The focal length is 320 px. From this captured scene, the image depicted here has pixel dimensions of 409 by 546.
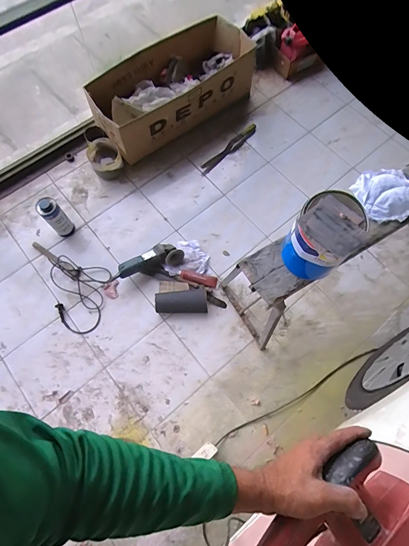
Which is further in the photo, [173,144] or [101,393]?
[173,144]

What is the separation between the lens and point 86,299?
146.8 centimetres

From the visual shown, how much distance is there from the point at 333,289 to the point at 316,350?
0.974 ft

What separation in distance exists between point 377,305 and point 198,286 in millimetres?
803

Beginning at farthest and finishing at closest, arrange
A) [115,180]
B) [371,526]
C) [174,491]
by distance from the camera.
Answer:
[115,180]
[371,526]
[174,491]

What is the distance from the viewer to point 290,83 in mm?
1948

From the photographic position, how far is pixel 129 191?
1.64 metres

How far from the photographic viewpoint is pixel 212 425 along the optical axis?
1.28 meters

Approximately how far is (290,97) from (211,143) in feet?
2.07

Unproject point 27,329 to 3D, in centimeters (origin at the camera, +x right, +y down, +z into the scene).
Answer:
(-80.7, 25.7, 146.3)

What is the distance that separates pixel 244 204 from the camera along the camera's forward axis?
1.65 metres

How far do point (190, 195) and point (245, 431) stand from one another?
1.10 meters

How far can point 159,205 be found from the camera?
1.61m

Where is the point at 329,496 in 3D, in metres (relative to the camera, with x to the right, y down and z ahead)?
(0.141, 0.251, 0.362)

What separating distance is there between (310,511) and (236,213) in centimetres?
138.8

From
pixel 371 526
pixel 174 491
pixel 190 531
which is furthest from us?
pixel 190 531

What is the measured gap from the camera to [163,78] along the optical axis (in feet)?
5.51

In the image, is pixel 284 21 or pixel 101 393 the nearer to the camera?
pixel 101 393

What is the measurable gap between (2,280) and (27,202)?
44.2 centimetres

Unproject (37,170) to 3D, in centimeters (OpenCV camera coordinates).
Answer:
(-92.1, -56.4, 177.5)

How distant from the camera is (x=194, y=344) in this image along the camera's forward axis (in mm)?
1387

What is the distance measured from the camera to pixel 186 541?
1110 millimetres

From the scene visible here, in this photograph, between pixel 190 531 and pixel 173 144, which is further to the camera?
pixel 173 144
